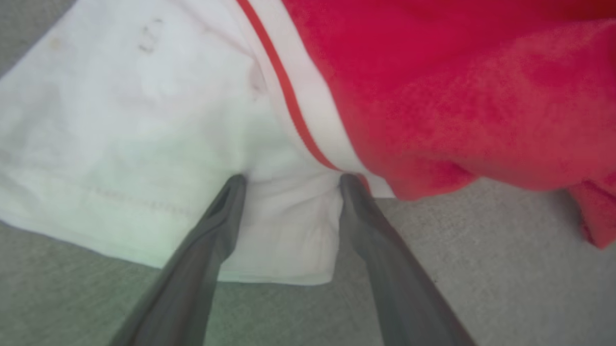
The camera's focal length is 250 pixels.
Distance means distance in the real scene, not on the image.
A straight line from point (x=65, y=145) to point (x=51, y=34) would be 3.7 cm long.
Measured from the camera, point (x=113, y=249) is 8.2 cm away.
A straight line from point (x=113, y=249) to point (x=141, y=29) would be 7.5 cm long.
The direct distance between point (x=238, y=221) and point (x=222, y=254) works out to 1.2 cm.
